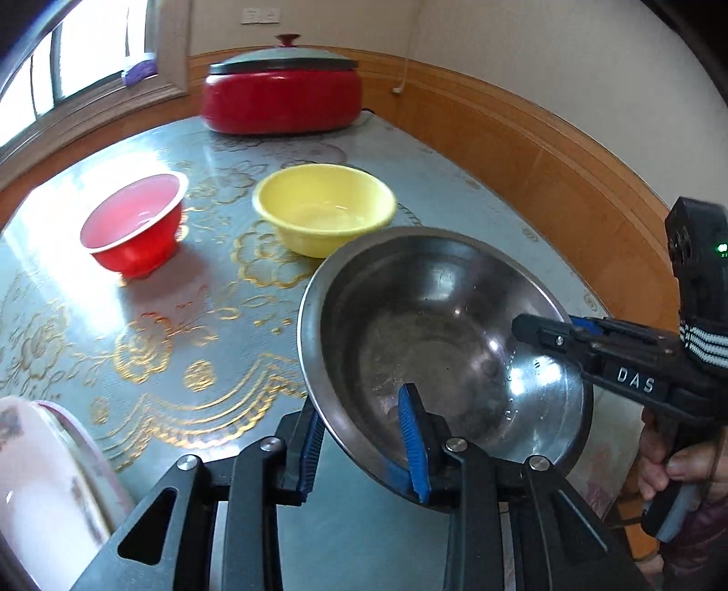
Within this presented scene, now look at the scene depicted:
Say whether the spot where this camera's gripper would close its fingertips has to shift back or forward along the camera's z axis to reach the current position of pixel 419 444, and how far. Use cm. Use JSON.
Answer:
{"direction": "back", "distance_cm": 5.0}

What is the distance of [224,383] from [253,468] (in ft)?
0.351

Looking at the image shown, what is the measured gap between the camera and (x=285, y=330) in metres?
0.185

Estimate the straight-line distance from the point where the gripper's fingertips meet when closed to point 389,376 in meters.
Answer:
0.032

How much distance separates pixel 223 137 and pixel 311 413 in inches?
20.44

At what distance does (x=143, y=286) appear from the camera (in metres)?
0.183

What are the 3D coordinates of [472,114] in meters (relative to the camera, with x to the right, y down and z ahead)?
(0.505, -0.931, 0.956)

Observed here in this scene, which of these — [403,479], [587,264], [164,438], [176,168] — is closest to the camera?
[403,479]

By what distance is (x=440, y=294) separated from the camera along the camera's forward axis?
0.184m

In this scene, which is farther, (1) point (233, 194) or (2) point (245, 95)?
(2) point (245, 95)

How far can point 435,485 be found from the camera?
0.213ft

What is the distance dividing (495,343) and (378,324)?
8.6cm

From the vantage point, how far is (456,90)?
0.954 m

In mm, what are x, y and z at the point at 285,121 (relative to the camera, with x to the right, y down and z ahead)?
(-126, -323, 365)

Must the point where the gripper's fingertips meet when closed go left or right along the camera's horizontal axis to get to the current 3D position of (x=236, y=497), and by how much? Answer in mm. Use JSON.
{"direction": "left", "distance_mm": 31}

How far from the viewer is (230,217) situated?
0.246 meters

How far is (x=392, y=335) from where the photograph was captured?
6.74 inches

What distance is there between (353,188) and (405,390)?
0.206m

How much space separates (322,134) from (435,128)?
1097 millimetres

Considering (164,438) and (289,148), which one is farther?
(289,148)

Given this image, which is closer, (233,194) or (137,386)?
(137,386)

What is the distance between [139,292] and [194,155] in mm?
293

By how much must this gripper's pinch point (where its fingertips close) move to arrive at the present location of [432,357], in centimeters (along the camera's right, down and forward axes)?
(4.5, -0.9, 4.1)

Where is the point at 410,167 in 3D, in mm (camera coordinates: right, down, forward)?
(73, -227, 377)

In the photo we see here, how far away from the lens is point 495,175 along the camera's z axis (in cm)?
102.0

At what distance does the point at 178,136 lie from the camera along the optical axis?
389 millimetres

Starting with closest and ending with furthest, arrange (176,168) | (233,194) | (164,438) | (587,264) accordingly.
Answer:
(164,438) → (233,194) → (176,168) → (587,264)
